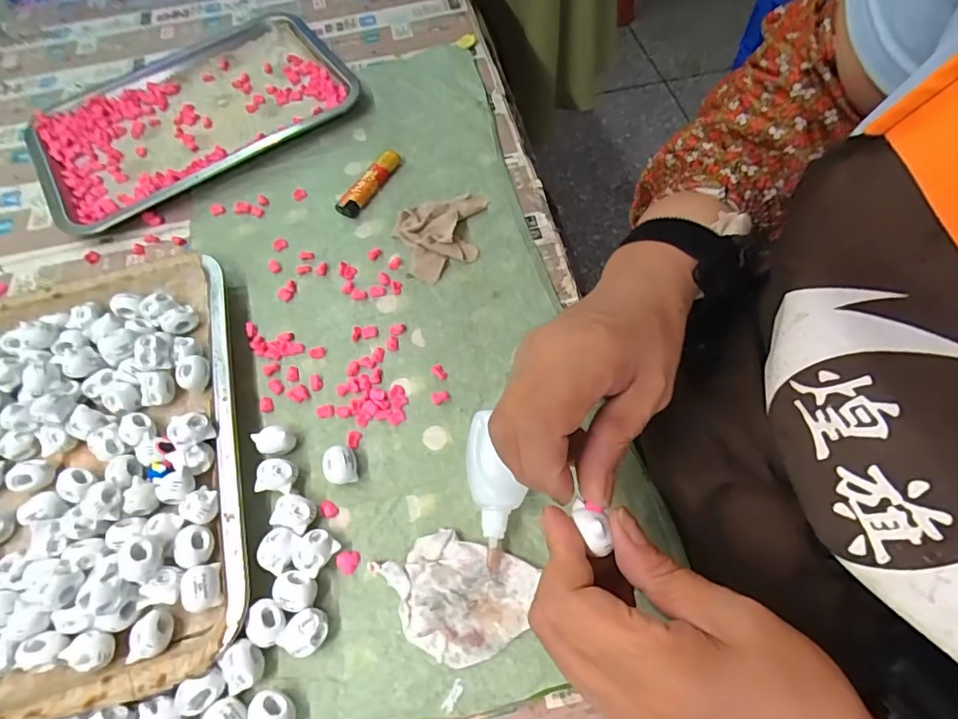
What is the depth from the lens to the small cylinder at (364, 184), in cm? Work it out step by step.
Edge pixels: (397, 153), (341, 214)
Real span parallel to the image plane ≈ 7.7 cm
Apparent span = √((397 − 341)² + (214 − 153)²) = 83 px
Focal length ≈ 490 px
Distance from the camera = focal length × real span / apparent span = 490 × 7.7 / 83 = 45.5 cm
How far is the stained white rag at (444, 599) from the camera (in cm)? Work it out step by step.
Edge pixels: (407, 639), (538, 569)
Real span parallel to the image plane ≈ 9.1 cm
Apparent span = √((538 − 407)² + (639 − 569)²) = 149 px
Distance from the camera = focal length × real span / apparent span = 490 × 9.1 / 149 = 29.9 cm
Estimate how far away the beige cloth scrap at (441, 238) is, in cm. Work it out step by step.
Edge pixels: (403, 210), (486, 209)
Real span parallel to the image plane ≈ 6.9 cm
Apparent span = √((486 − 403)² + (210 − 209)²) = 83 px
Distance from the camera = focal length × real span / apparent span = 490 × 6.9 / 83 = 40.7 cm
